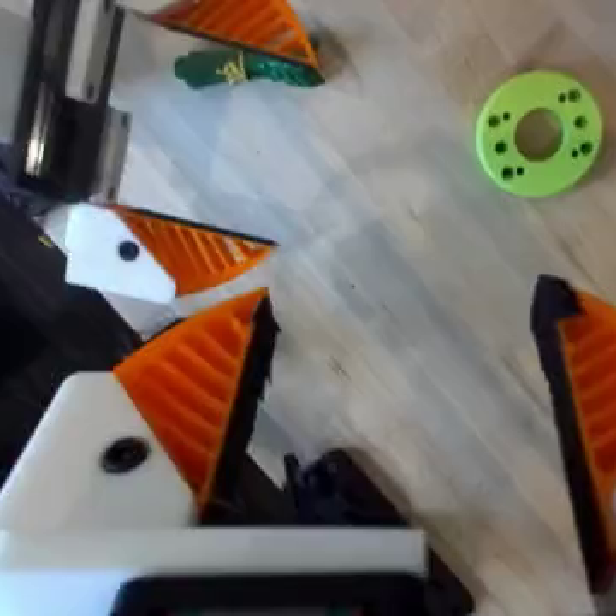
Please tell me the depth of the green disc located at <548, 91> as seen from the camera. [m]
0.445 m
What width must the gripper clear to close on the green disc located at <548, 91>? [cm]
9.0 cm
